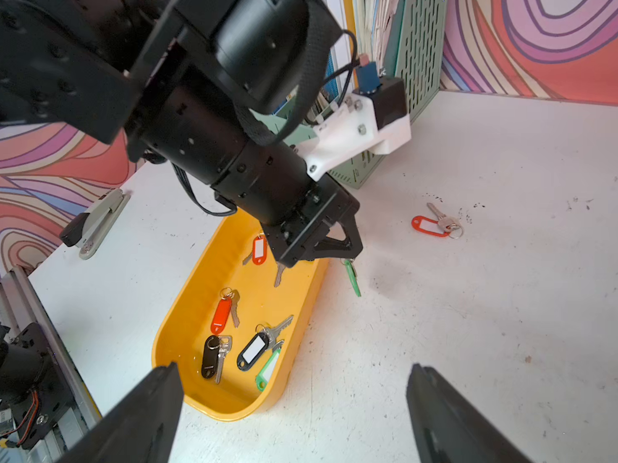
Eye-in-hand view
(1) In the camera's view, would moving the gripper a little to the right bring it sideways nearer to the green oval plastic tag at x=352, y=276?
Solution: Yes.
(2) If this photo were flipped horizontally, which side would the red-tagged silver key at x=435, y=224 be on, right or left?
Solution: Left.
